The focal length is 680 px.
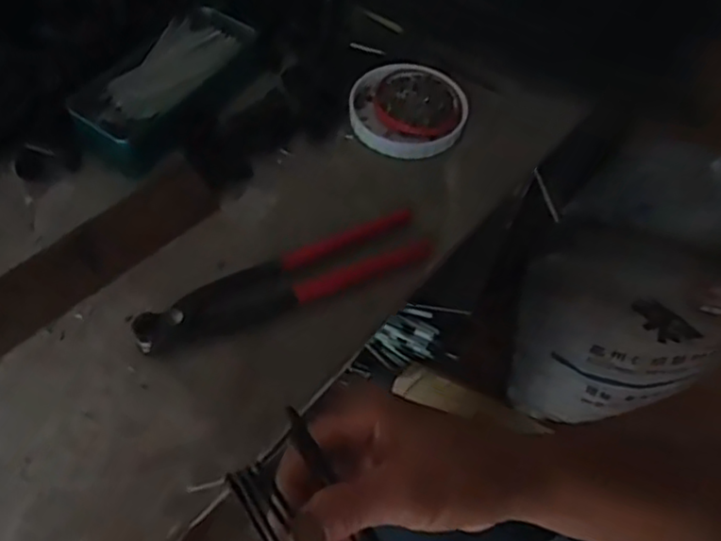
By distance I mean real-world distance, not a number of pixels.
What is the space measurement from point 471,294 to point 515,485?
0.828 m

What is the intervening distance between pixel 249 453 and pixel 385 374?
88.5 centimetres

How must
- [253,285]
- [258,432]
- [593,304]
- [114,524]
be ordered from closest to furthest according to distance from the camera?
[114,524] → [258,432] → [253,285] → [593,304]

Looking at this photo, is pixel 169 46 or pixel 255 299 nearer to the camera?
pixel 255 299

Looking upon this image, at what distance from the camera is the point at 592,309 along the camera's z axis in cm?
106.0

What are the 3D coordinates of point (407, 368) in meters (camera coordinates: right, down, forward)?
(0.084, 0.181, 1.263)

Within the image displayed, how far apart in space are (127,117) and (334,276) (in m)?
0.195

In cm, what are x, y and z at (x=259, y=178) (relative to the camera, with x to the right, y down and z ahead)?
(-7.5, -6.7, 49.4)

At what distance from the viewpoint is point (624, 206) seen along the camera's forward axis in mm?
1137

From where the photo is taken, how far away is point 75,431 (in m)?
0.377

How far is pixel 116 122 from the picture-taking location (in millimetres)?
481

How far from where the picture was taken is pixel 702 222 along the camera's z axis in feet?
3.467

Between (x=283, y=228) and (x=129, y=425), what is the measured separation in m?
0.173

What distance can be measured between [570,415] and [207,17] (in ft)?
3.247

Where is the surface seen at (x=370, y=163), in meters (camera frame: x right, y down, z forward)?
(0.007, -0.081, 0.518)

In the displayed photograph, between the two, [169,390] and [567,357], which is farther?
[567,357]

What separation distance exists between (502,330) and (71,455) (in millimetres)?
912

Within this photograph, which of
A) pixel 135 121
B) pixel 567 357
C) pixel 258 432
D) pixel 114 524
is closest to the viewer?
pixel 114 524

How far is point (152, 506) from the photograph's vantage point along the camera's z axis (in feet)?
1.175

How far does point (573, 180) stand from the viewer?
1.074 meters

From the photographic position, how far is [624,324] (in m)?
1.042

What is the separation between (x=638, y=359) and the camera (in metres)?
1.101

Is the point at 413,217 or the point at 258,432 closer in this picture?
the point at 258,432
